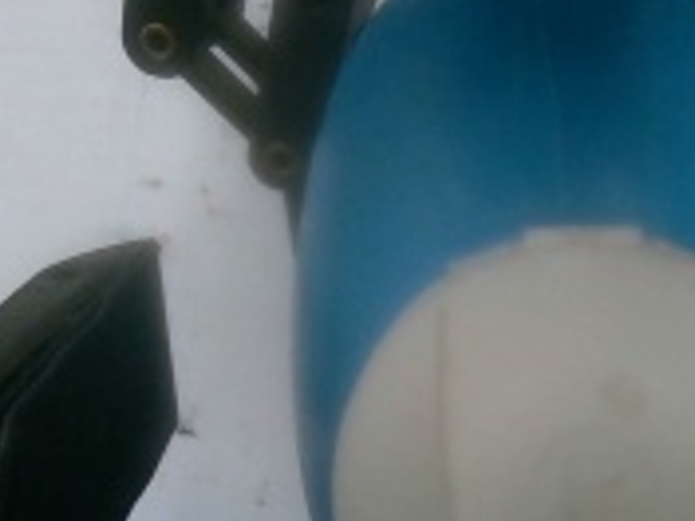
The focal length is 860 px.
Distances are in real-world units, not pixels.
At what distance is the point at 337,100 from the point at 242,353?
0.269 meters

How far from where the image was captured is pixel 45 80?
1.263 ft

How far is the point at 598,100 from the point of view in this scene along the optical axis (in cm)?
7.7

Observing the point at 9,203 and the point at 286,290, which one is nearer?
the point at 286,290

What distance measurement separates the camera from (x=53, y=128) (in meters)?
0.383

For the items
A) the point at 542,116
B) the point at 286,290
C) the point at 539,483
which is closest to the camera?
the point at 539,483

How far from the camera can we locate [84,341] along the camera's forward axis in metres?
0.098

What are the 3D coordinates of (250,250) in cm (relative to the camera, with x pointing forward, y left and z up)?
(35.8, 3.8, 0.4)

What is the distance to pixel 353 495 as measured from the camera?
6.1 cm

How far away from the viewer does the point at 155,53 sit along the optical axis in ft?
0.333

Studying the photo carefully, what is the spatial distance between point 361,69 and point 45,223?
1.027 feet

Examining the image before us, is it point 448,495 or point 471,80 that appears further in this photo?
point 471,80

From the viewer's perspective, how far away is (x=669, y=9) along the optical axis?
0.083 meters

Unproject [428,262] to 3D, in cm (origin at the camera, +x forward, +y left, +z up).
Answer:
(7.2, -0.7, 0.0)

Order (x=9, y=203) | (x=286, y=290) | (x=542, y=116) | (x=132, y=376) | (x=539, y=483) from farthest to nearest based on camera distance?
(x=9, y=203) > (x=286, y=290) > (x=132, y=376) > (x=542, y=116) > (x=539, y=483)

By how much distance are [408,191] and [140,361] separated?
4.9cm

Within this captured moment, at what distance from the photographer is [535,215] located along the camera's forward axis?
2.74 inches

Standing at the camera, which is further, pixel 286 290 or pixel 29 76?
pixel 29 76

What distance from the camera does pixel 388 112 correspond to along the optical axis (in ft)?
0.285

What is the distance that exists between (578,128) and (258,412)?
29.2cm

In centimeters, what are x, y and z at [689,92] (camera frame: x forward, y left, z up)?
(7.3, -3.0, 1.5)

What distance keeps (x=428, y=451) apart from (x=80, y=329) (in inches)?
2.11

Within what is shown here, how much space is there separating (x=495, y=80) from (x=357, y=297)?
0.96 inches
